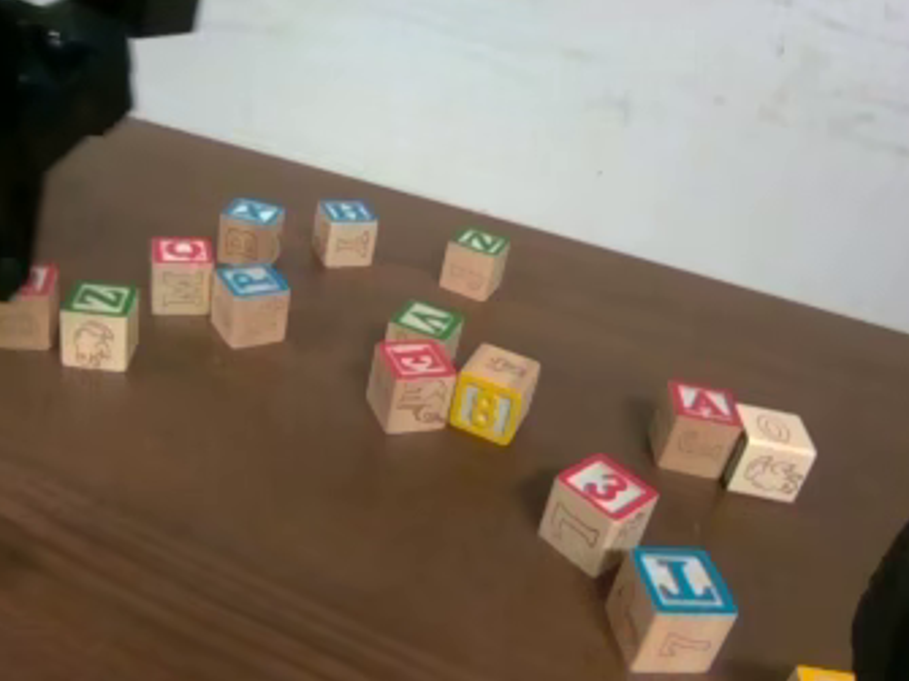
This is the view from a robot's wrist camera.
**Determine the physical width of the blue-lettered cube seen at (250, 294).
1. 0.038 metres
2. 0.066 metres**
1

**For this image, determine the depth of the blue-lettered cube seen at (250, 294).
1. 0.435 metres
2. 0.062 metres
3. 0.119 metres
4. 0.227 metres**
1

